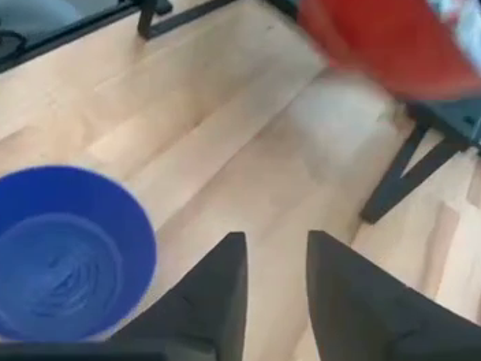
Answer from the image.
Figure out whether the blue bowl at [52, 244] lies left or right of the hand.
Left.
How far forward is the blue bowl at [52, 244], measured from the fingertips along where the gripper points? No need to be exact.
179 mm.
